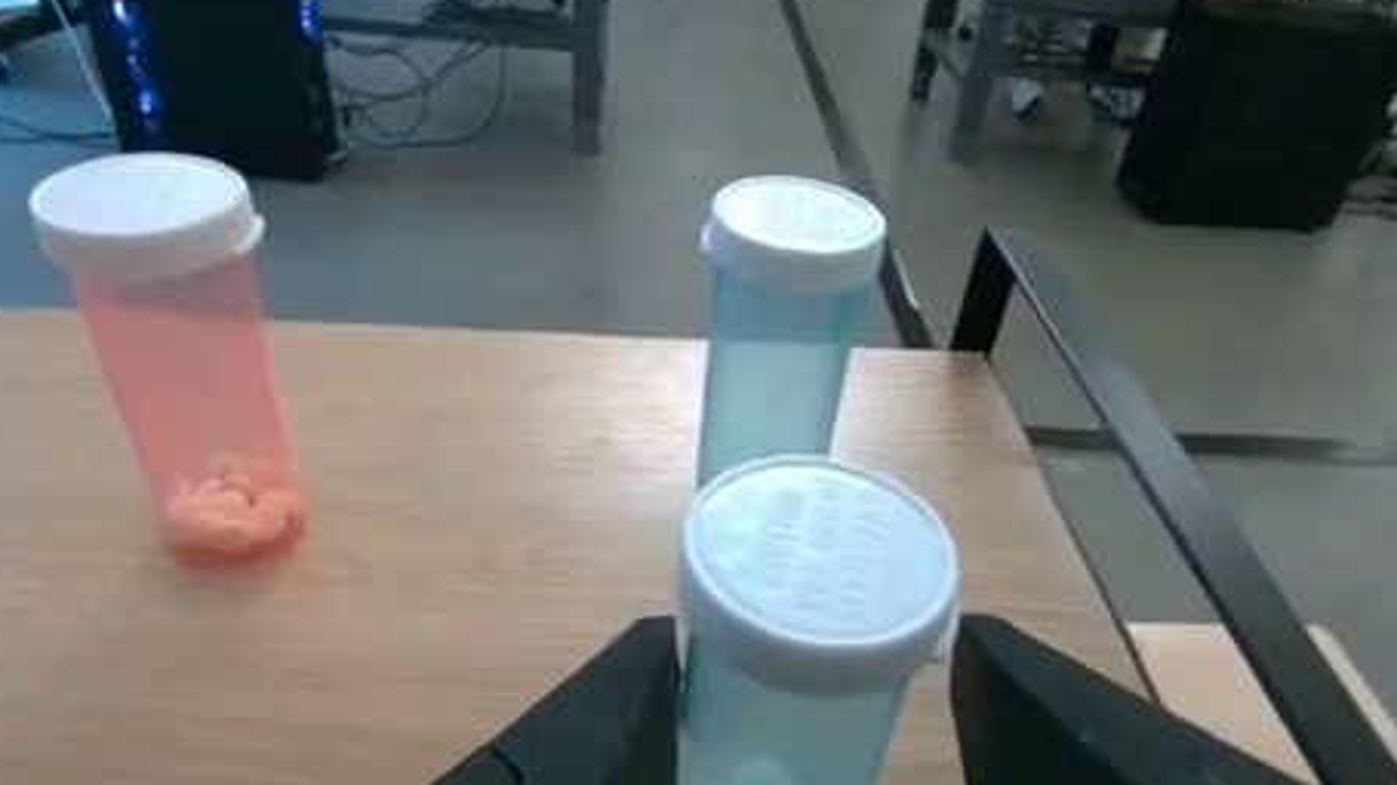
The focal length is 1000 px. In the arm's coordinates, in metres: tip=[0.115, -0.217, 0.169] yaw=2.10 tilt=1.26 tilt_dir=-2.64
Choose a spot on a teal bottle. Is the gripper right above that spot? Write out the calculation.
Teal bottle: pixel (792, 697)
Going straight down, the gripper lands at: (833, 655)
Error right in the image: about -0.006 m
Error up in the image: about -0.014 m
Image right, in the arm's axes = (cos(yaw), sin(yaw)) = (cos(2.10), sin(2.10)) = (-0.505, 0.863)
Image up, in the arm's axes = (-sin(yaw), cos(yaw)) = (-0.863, -0.505)
Move = error right * image right + error up * image up = -0.006 * (-0.505, 0.863) + (-0.014) * (-0.863, -0.505) = (0.015, 0.002) m
Goal = tip + move = (0.115, -0.217) + (0.015, 0.002) = (0.130, -0.215) m
Distance to move = sqrt(0.015^2 + 0.002^2) = 0.015 m
Lined up (within 0.02 m)? 0.015 < 0.02, so yes
